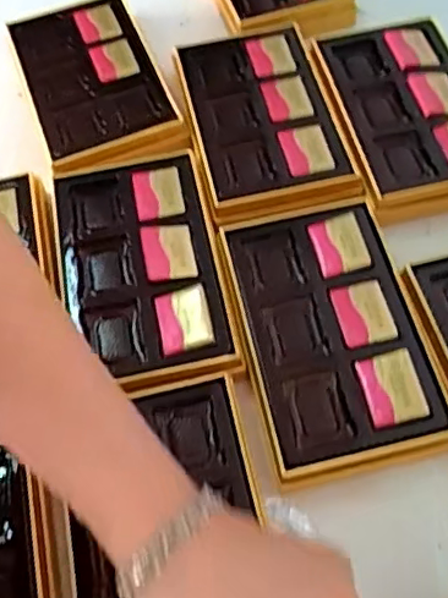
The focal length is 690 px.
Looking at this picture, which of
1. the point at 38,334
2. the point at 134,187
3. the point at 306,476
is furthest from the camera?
the point at 134,187

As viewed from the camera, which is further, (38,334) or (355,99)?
(355,99)

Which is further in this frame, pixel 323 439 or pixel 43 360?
pixel 323 439

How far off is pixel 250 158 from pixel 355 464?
221 millimetres

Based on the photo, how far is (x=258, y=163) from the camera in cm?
48.1

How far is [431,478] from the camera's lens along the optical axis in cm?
39.6

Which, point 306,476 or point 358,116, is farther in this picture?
point 358,116

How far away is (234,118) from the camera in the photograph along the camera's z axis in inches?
19.92

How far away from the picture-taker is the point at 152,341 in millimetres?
422

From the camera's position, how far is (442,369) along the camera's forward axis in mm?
398

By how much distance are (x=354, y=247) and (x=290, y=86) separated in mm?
149

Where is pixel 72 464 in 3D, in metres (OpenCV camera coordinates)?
(-0.058, 0.064, 0.276)

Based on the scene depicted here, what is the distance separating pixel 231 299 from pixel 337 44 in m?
0.241

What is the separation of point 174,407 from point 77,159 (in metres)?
0.200

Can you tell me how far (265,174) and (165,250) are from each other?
92 mm

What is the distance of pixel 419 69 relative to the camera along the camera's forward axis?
1.659ft

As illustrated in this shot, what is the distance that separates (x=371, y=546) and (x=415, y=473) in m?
0.046

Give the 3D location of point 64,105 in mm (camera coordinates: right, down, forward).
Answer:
(-122, -148, 523)

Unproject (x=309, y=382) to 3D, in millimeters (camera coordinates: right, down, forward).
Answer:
(49, 47, 402)

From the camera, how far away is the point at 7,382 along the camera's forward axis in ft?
0.895

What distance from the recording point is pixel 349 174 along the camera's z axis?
46.6 cm

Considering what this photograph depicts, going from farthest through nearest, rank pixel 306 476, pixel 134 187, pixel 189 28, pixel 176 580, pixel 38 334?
pixel 189 28 → pixel 134 187 → pixel 306 476 → pixel 38 334 → pixel 176 580

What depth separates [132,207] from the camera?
46.7cm
